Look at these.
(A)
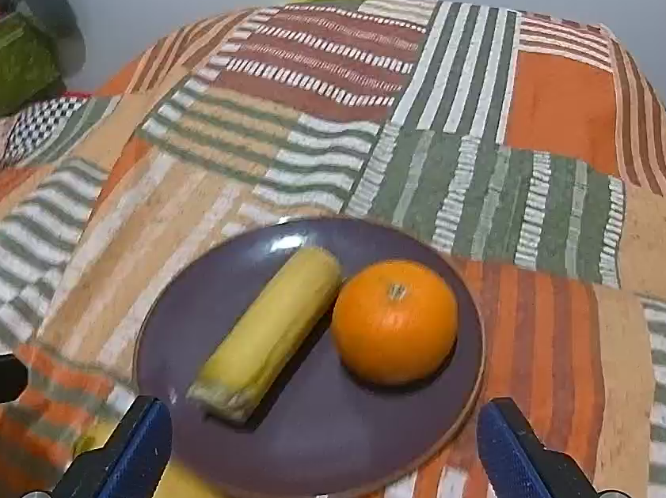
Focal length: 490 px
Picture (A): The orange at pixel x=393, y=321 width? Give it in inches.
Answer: 2.5
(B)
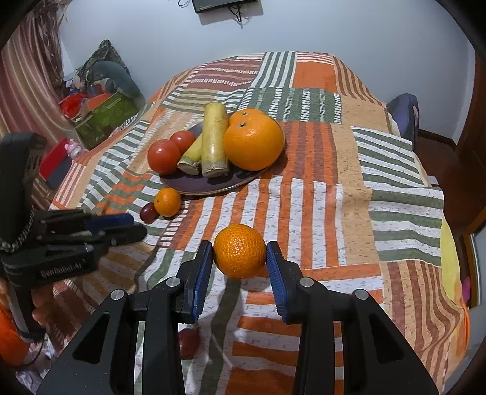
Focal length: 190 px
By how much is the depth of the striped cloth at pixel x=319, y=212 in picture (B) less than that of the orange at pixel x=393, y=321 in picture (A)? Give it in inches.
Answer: 2.0
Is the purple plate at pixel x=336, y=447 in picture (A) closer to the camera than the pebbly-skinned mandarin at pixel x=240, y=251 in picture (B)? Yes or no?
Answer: No.
